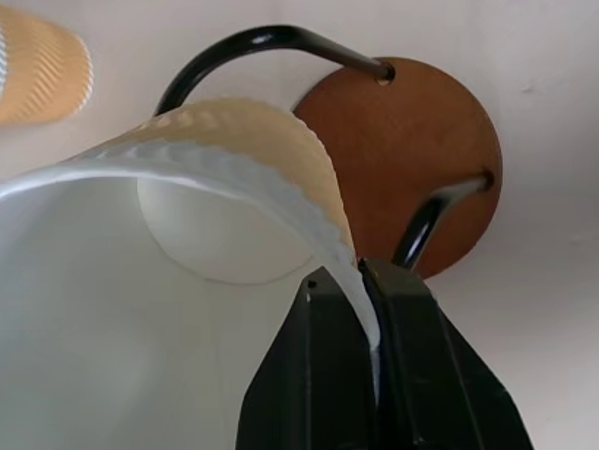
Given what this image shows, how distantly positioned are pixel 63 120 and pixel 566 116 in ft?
0.884

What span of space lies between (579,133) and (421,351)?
20.6cm

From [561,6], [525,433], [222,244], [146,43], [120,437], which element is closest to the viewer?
[525,433]

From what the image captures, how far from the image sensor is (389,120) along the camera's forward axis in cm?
25.4

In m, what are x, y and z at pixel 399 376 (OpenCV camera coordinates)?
(0.011, 0.017, 0.064)

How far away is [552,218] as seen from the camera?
24.8cm

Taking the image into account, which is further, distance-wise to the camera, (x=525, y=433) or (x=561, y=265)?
(x=561, y=265)

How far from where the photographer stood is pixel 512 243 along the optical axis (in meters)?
0.255

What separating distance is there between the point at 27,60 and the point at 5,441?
0.778 ft

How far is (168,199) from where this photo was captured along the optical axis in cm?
15.8

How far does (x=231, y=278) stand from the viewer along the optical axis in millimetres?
167

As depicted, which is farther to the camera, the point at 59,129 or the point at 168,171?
the point at 59,129

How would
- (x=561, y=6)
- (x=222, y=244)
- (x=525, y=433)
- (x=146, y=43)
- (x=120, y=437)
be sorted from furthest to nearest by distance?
(x=146, y=43), (x=561, y=6), (x=222, y=244), (x=120, y=437), (x=525, y=433)

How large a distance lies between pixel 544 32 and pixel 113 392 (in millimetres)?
215

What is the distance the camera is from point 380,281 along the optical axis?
7.9 cm

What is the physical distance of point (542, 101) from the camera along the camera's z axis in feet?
0.788

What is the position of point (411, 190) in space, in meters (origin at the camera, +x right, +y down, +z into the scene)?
(0.049, -0.015, 0.253)

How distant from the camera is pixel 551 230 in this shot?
0.249m

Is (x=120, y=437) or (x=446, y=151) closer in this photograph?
(x=120, y=437)

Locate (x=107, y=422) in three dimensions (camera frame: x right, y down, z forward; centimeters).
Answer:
(-3.6, 3.7, 10.6)

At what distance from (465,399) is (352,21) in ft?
0.742

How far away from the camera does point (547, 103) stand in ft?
0.786

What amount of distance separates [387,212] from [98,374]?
0.552 feet
